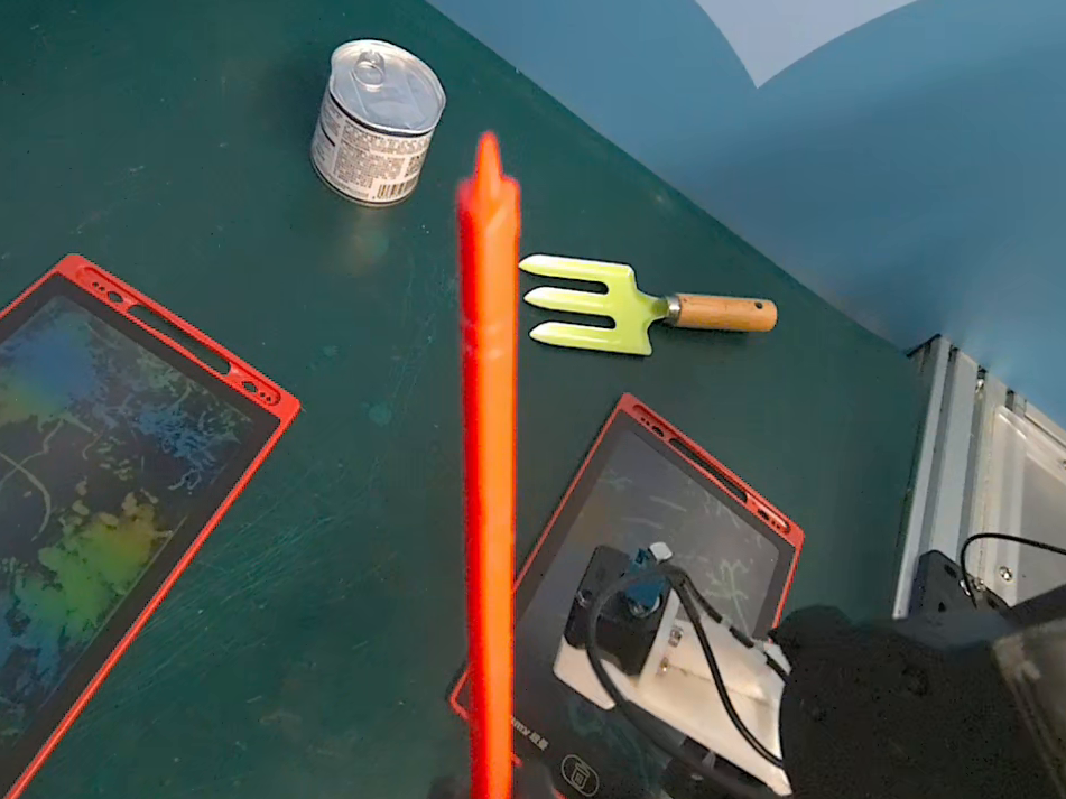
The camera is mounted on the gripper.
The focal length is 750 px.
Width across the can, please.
67 mm
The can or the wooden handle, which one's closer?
the can
